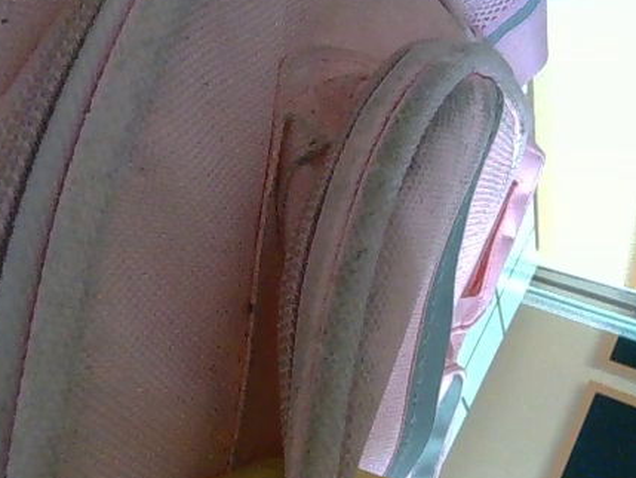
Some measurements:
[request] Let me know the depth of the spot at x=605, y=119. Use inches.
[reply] 20.0 in, roughly.
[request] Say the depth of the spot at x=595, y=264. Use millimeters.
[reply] 697 mm from the camera.
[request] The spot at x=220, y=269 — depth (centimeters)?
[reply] Maybe 8.8 cm.
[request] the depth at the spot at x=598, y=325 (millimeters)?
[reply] I'd say 725 mm.
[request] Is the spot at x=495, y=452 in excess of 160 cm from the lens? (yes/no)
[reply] No
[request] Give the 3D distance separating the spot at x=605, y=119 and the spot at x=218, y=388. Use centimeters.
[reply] It comes to 50.7 cm.
